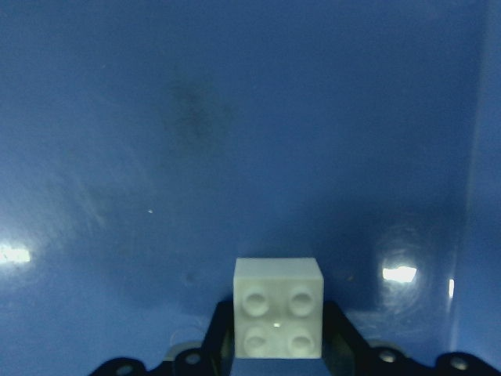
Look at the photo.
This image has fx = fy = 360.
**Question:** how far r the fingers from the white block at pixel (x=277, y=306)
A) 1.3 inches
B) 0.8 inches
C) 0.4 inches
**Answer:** A

